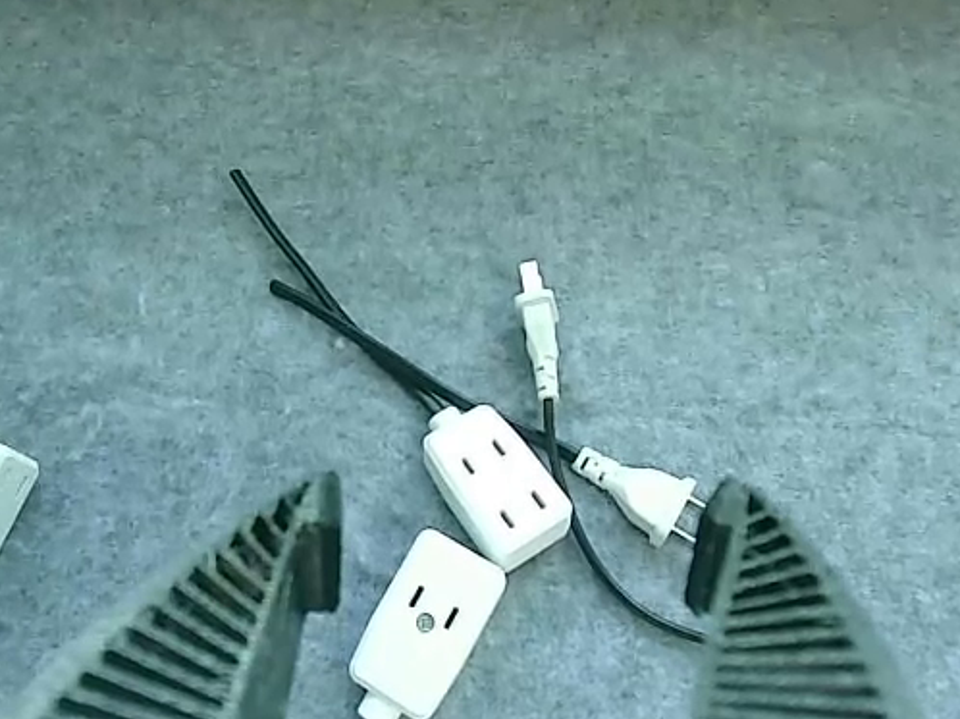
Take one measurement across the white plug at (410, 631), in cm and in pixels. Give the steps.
True size ≈ 2.9 cm
Edges: (374, 612), (465, 662)
Size in pixels = √((465 − 374)² + (662 − 612)²) = 104 px
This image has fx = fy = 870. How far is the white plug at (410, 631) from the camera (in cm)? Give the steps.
Distance = focal length × true size ÷ size in pixels = 870 × 2.9 ÷ 104 = 24.3 cm
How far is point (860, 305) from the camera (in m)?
0.331
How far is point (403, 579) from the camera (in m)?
0.251
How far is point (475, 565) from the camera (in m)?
0.253
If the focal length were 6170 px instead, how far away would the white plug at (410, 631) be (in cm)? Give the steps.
Distance = focal length × true size ÷ size in pixels = 6170 × 2.9 ÷ 104 = 172.0 cm
